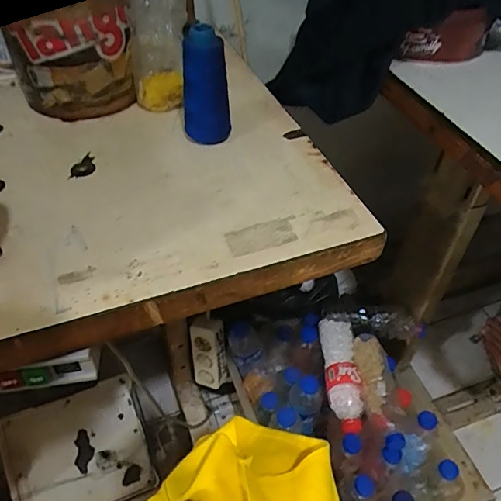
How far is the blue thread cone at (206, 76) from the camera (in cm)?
51.0
